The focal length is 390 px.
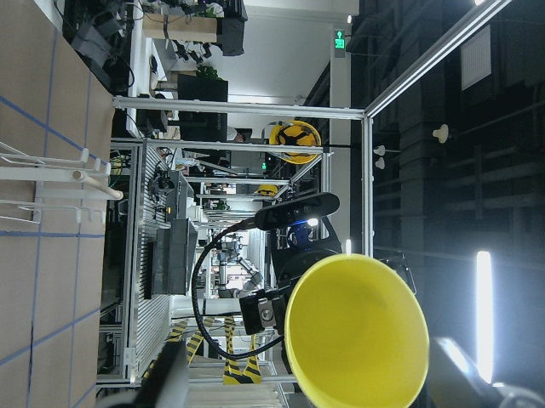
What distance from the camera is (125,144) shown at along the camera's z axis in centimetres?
193.2

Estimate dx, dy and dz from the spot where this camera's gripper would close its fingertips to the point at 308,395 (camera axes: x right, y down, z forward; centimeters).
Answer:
(0.5, 4.3, 4.8)

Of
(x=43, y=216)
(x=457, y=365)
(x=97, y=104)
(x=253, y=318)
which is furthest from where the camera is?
(x=97, y=104)

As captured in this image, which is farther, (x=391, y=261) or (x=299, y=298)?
(x=391, y=261)

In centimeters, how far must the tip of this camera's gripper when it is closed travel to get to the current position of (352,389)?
8.3

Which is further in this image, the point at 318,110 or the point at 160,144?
the point at 160,144

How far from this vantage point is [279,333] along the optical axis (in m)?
0.278

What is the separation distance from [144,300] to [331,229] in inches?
72.57

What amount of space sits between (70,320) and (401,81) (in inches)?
44.48

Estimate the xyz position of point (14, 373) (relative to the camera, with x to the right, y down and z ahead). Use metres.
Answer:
(-0.515, 0.334, 0.778)

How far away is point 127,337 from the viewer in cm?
183.6

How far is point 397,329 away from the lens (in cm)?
23.7

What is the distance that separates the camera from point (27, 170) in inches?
24.99

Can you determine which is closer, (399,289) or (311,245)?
(399,289)

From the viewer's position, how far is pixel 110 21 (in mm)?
1225

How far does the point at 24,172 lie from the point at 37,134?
261mm

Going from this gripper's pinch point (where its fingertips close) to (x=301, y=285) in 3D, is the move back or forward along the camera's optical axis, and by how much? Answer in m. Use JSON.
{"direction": "forward", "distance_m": 0.071}

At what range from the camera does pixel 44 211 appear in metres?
0.885

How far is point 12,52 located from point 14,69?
0.030 metres

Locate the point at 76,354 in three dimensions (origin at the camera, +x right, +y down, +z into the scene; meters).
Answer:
(-0.556, 0.417, 1.104)

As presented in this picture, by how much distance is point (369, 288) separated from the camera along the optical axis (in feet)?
0.821

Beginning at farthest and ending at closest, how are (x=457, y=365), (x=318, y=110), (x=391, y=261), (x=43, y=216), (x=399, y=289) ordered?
(x=318, y=110), (x=43, y=216), (x=391, y=261), (x=399, y=289), (x=457, y=365)

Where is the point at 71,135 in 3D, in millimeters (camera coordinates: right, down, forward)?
(-528, -183, 1027)

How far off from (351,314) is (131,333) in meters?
1.827

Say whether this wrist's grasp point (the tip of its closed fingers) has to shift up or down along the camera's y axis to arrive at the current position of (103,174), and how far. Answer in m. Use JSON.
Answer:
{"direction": "up", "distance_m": 0.122}

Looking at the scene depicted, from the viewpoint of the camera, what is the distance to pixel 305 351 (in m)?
0.236
